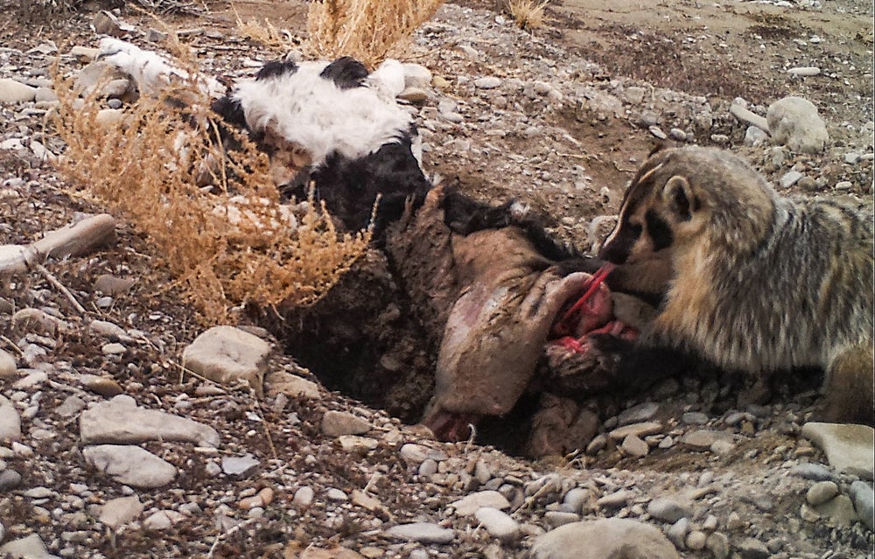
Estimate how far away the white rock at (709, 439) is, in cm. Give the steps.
Edges: (682, 437), (733, 440)
True span ≈ 7.4 cm
Span in pixels = √((733 - 682)² + (440 - 437)²) = 51 px
Focal length ≈ 900 px
Distance = focal length · true span / span in pixels = 900 · 7.4 / 51 = 130.6 cm
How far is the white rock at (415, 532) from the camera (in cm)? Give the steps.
Edges: (384, 531), (454, 535)
True span ≈ 8.2 cm
Span in pixels = √((454 - 384)² + (535 - 531)²) = 70 px
Distance = focal length · true span / span in pixels = 900 · 8.2 / 70 = 105.4 cm
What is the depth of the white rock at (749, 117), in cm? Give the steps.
Edges: (729, 106), (769, 129)
True span ≈ 6.9 cm
Span in pixels = √((769 - 729)² + (129 - 106)²) = 46 px
Distance = focal length · true span / span in pixels = 900 · 6.9 / 46 = 135.0 cm
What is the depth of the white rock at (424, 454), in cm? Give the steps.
Edges: (398, 452), (446, 457)
True span ≈ 6.9 cm
Span in pixels = √((446 - 398)² + (457 - 452)²) = 48 px
Distance = focal length · true span / span in pixels = 900 · 6.9 / 48 = 129.4 cm
